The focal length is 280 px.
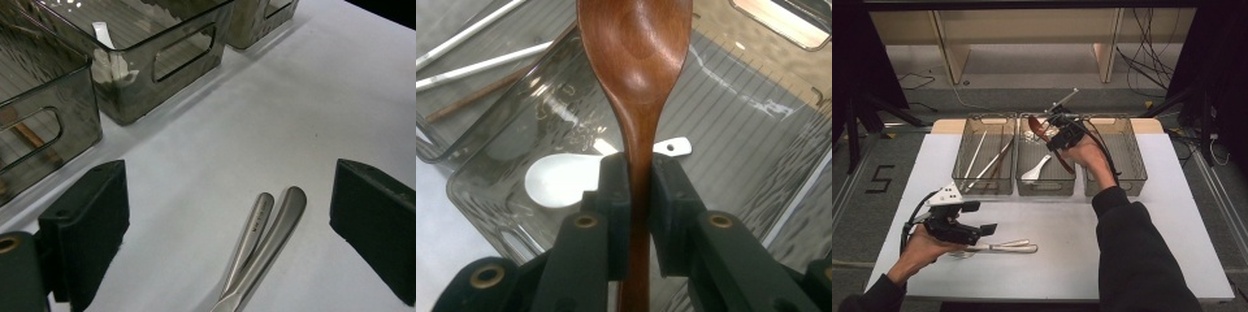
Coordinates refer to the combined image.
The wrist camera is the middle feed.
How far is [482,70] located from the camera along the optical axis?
265 mm

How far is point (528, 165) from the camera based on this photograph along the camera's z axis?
22.4 cm

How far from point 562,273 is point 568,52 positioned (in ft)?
0.56

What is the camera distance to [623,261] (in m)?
0.07

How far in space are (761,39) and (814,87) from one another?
62 mm

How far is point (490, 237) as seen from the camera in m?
0.15

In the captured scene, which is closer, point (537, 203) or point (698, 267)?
point (698, 267)

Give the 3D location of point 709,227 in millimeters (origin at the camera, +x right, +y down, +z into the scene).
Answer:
(20, 17, 66)

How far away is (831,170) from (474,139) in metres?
0.26

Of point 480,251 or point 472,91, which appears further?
point 472,91

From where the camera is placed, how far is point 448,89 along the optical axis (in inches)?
10.24

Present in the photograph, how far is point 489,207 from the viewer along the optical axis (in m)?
0.19

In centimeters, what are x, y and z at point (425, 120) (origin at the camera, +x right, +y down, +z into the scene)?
(-18.2, -3.3, 25.0)

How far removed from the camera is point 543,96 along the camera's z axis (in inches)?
7.70

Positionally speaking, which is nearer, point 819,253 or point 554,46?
point 819,253

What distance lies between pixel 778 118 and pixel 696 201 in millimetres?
214

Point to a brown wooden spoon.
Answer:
(639, 58)

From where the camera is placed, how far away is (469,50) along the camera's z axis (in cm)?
27.2
